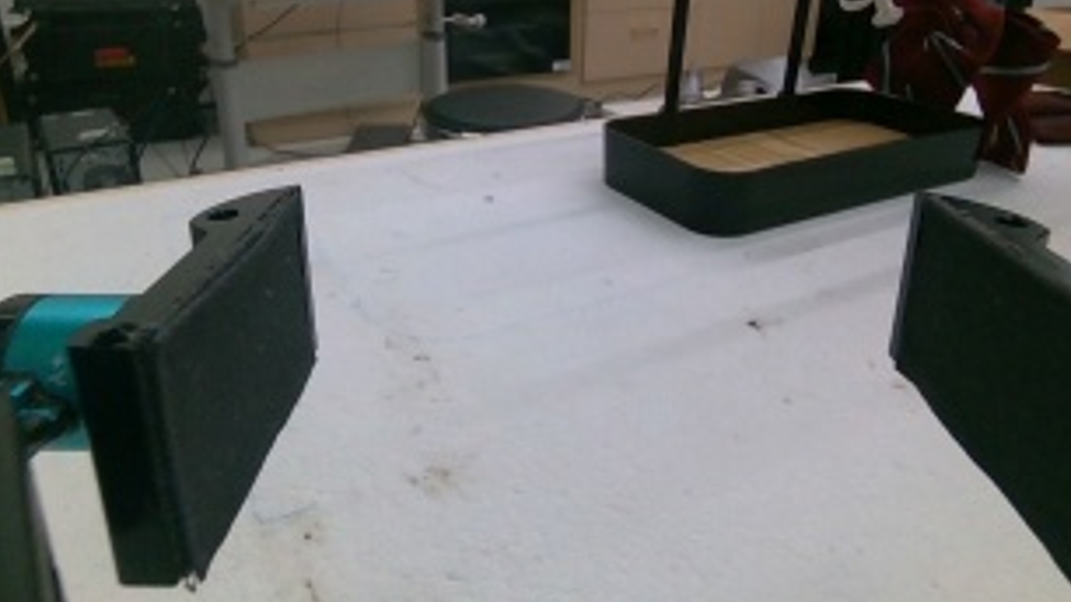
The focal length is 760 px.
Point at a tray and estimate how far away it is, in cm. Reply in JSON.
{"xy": [771, 169], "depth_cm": 32.7}
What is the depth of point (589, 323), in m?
0.261
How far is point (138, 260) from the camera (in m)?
0.304
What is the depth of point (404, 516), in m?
0.177
